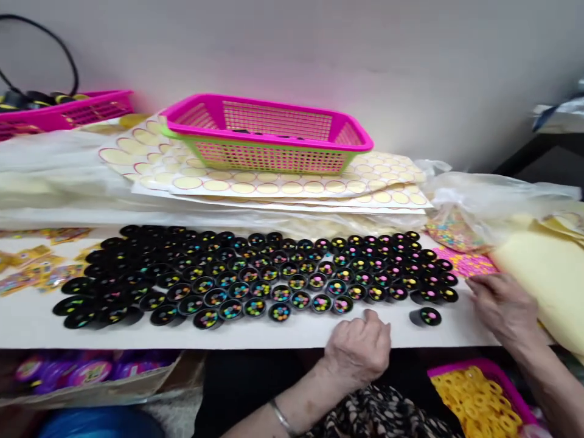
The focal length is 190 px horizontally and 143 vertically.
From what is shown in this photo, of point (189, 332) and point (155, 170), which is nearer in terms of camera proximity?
point (189, 332)

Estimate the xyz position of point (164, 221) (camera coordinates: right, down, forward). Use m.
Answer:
(-0.225, 0.004, 0.381)

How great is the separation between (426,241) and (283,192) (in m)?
0.350

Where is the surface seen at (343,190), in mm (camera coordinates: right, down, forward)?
(103, -76, 374)

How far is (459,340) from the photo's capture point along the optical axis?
0.266 metres

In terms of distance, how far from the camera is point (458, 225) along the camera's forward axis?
1.281 ft

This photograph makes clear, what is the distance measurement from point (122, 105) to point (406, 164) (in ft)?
2.223

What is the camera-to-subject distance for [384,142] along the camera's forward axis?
1.995 feet

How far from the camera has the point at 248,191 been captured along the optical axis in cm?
36.0

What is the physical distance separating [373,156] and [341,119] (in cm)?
14.1

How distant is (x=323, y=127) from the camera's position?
48.6 centimetres

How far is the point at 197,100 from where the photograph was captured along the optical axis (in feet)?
1.360

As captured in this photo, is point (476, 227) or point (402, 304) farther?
point (476, 227)

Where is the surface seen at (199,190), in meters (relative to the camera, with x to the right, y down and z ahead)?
(-0.149, -0.062, 0.341)

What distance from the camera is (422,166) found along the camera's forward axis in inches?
18.98

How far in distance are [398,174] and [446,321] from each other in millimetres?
377

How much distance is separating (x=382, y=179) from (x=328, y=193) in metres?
0.132

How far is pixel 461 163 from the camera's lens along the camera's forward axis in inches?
20.63

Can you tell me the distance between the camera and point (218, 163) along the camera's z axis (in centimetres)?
38.0

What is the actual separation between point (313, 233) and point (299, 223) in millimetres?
40

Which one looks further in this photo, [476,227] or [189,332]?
[476,227]
